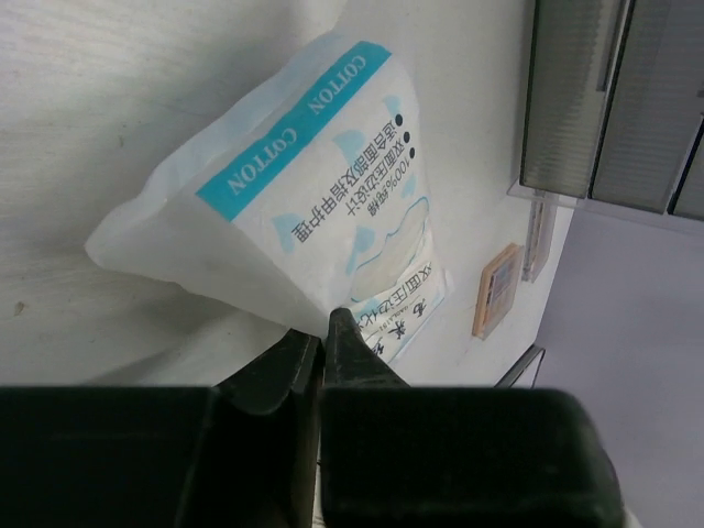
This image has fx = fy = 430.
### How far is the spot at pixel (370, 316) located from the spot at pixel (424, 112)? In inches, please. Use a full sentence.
The distance from the spot at pixel (370, 316) to the spot at pixel (424, 112) is 4.7 inches.

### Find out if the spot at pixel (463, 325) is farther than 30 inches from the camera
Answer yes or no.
no

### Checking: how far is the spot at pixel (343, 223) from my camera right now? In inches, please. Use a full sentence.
By my estimate, the spot at pixel (343, 223) is 4.8 inches from the camera.

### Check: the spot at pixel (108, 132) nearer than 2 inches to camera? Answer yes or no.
no

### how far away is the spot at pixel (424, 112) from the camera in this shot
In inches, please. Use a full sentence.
Along the camera's viewing axis, the spot at pixel (424, 112) is 8.5 inches out.

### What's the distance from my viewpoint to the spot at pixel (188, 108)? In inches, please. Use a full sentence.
The image puts the spot at pixel (188, 108) at a depth of 4.7 inches.

